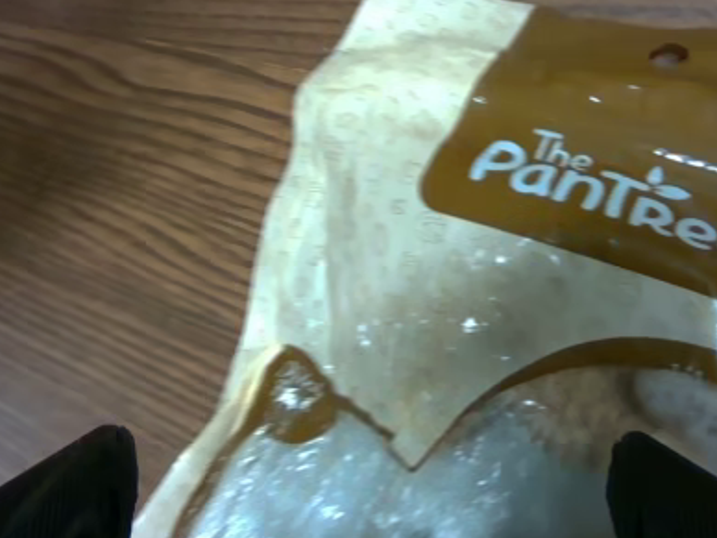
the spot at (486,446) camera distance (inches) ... 4.4
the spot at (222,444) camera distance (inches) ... 5.6
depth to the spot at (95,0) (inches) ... 8.0
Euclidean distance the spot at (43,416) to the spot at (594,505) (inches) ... 6.3
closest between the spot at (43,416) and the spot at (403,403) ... spot at (403,403)
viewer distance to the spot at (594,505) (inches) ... 4.1
